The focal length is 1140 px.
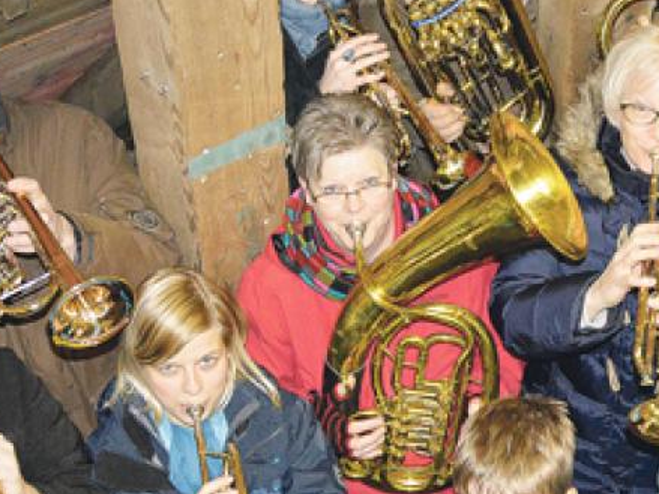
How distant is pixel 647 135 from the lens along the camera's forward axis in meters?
3.26

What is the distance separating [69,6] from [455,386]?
9.24 feet

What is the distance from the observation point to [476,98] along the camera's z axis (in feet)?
14.1

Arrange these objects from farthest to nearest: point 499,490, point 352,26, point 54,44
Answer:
1. point 54,44
2. point 352,26
3. point 499,490

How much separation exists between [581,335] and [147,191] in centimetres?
148

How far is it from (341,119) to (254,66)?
364mm

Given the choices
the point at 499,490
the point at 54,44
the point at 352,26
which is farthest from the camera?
the point at 54,44

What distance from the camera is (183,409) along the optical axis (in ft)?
10.2

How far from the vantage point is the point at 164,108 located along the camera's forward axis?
3.46 metres

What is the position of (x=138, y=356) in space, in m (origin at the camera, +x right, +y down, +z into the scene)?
(-0.50, 0.29, 3.05)

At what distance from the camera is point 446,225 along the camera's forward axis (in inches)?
126

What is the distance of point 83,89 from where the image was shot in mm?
6310

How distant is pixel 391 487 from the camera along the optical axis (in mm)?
3558

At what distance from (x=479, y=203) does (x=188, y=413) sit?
980 mm

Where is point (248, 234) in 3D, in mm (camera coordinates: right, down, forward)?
(-264, -39, 3804)

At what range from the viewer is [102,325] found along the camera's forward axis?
345 centimetres

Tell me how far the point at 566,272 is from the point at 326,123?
845 mm

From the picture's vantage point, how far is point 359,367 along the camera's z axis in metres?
3.44

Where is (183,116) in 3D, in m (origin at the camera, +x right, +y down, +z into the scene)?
(-0.43, -0.39, 3.43)

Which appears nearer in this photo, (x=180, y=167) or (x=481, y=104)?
(x=180, y=167)

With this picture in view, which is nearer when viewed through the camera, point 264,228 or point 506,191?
point 506,191

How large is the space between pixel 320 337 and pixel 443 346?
393 millimetres

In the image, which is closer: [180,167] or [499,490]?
[499,490]
